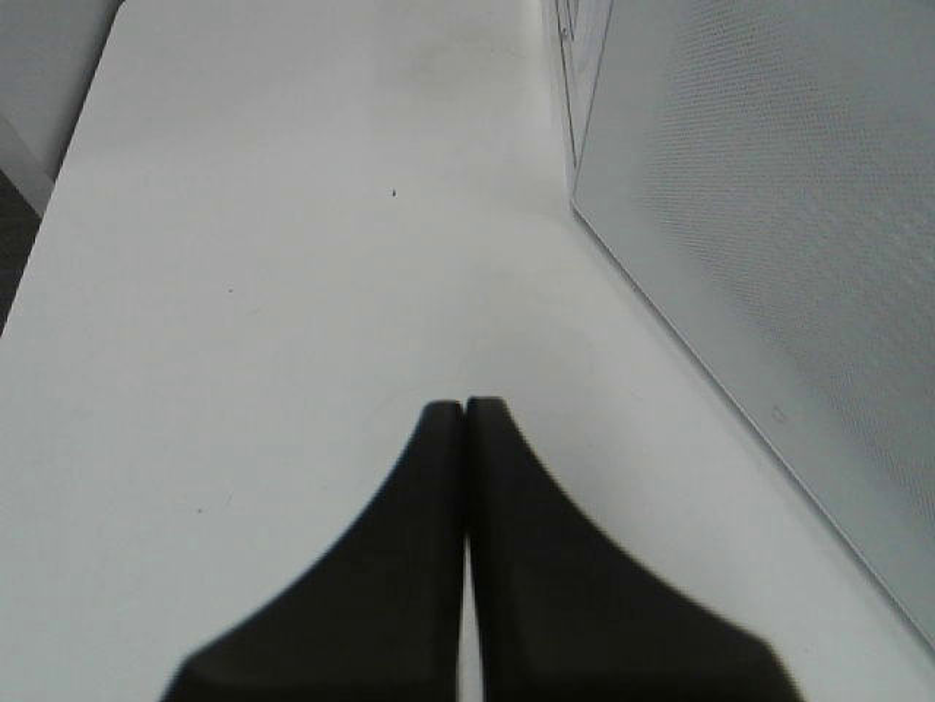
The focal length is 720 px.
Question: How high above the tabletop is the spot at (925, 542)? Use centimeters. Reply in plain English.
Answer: It's 6.6cm up.

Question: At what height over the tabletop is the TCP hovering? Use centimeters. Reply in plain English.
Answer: The drop is 25.4cm.

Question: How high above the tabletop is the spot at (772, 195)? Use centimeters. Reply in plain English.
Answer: Its height is 14.1cm.

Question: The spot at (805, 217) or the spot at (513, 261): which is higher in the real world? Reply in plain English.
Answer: It's the spot at (805, 217).

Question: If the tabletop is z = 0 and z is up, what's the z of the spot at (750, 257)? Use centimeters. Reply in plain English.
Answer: Its height is 10.4cm.

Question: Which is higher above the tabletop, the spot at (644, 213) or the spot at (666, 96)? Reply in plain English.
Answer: It's the spot at (666, 96).

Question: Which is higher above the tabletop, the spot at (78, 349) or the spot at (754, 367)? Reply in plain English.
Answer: The spot at (754, 367) is higher.

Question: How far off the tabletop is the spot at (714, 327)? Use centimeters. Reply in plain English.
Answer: It's 4.4cm up.

